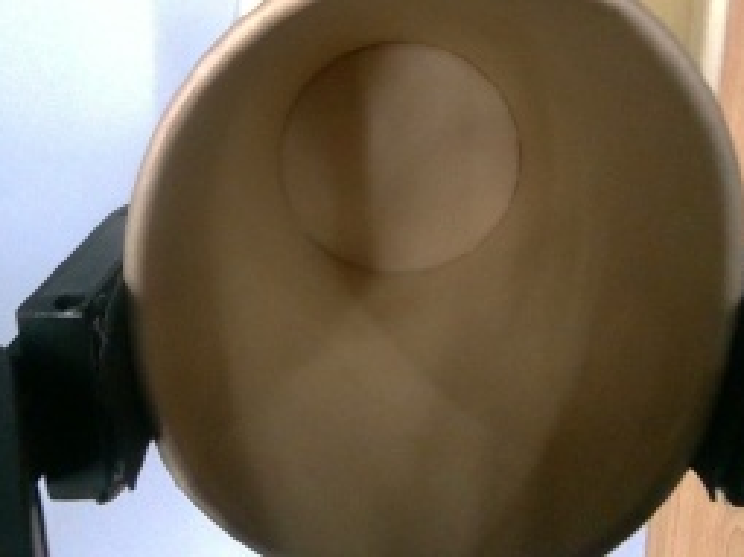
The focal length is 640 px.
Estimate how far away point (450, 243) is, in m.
0.16
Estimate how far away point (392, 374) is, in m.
0.12
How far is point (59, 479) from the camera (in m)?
0.07
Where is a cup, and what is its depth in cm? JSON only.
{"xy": [436, 243], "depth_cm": 16.0}
